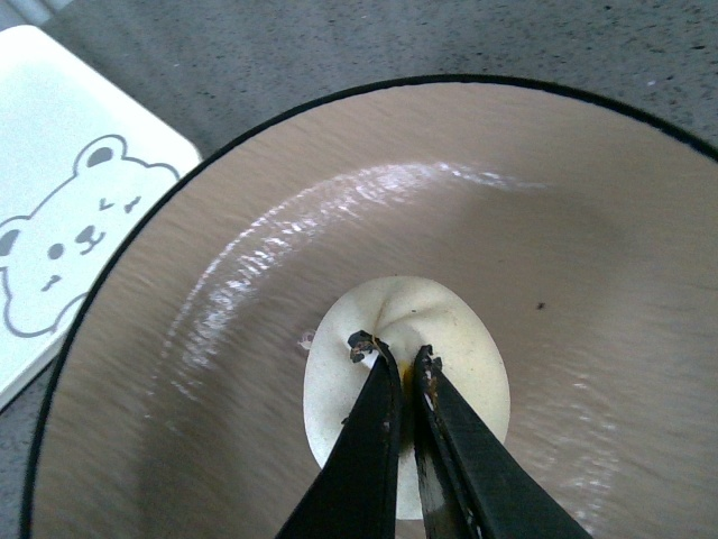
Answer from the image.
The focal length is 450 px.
Prompt: Less than 10cm between the lens and the surface at [507, 70]? Return a boolean.
Response: false

Prompt: In this picture, how far from the camera is the surface at [122, 283], in centimetres?
Response: 15.5

Prompt: Camera-to-surface at [61, 361] range, in centimetres?
Response: 14.4

Prompt: What's the range from the camera to the surface at [100, 148], in centimetres?
Response: 27.4

Prompt: I need to know: is the surface at [311, 210] nearer the camera than the surface at [134, 167] is? Return a boolean.
Response: true

Prompt: What's the z-distance of the surface at [466, 419] from the camera, in centimetres?
Response: 7.6

